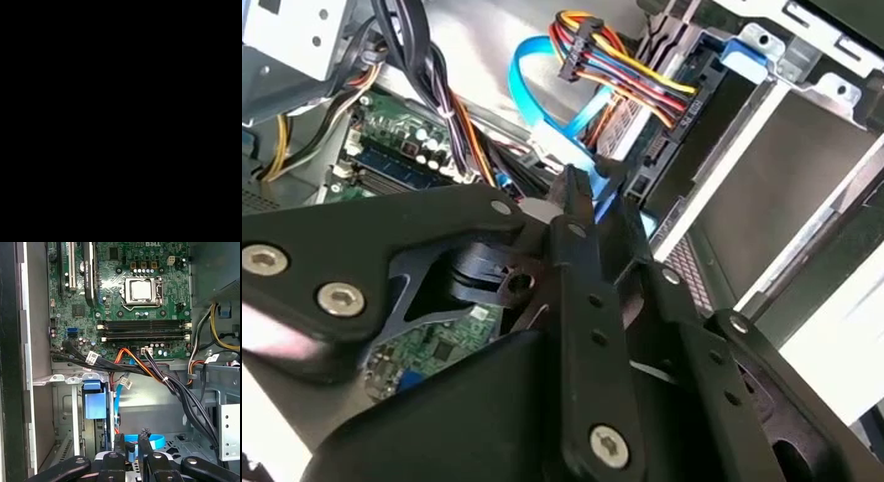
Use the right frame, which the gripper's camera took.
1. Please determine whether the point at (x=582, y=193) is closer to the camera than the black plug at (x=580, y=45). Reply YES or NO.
YES
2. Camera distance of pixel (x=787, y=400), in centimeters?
Roughly 10.0 cm
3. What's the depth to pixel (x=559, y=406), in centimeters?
Roughly 6.8 cm
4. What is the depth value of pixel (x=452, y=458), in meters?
Roughly 0.061 m
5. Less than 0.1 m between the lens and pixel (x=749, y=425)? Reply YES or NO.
YES
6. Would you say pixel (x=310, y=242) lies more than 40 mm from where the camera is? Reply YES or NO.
YES
